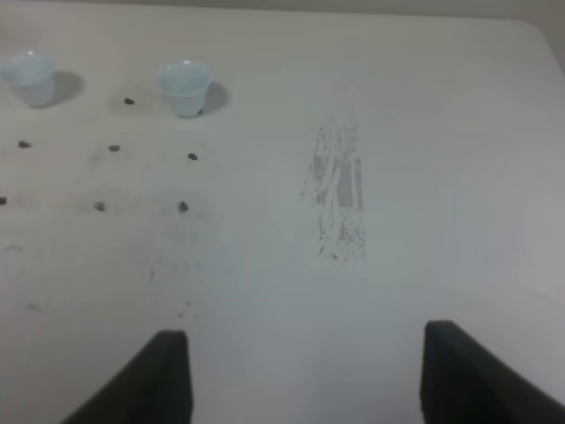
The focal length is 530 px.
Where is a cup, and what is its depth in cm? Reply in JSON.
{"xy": [183, 79], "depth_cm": 54.8}
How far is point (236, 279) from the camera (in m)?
0.429
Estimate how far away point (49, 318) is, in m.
0.403
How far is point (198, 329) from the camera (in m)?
0.400
